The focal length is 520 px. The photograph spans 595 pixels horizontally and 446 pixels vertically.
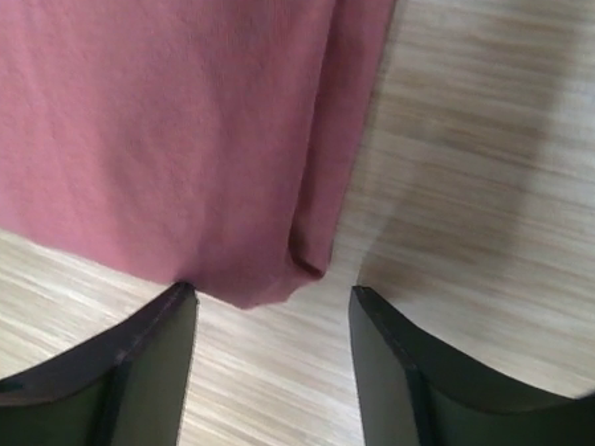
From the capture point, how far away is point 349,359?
0.165m

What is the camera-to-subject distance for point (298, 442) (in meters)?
0.194

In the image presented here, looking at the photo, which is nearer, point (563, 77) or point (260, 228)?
point (563, 77)

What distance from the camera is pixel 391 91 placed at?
0.403 ft

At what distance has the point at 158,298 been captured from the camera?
0.127 meters

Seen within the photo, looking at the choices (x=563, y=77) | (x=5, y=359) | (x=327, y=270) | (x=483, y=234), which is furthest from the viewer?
(x=5, y=359)

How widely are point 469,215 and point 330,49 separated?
0.052m

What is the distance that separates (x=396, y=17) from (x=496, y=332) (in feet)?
0.279

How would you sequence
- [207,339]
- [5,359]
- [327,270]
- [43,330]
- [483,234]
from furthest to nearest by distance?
[5,359], [43,330], [207,339], [327,270], [483,234]

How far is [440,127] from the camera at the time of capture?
0.401ft

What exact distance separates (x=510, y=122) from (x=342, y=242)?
5.4 cm

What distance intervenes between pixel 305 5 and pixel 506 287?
0.085 m

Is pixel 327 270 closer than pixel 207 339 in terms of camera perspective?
Yes

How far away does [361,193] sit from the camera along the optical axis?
0.452 ft

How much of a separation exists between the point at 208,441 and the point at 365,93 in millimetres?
163

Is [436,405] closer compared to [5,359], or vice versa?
[436,405]

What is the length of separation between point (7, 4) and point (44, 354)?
0.164 meters

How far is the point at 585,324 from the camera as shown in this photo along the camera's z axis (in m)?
0.130

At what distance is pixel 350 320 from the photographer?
0.143m

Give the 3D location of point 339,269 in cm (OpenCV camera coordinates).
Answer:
(1.2, 1.4, 15.1)

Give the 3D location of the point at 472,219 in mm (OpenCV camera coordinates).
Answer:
(43, -1, 129)

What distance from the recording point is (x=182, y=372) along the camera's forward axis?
0.125 metres

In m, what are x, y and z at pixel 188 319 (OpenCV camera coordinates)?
(-0.028, 0.025, 0.134)
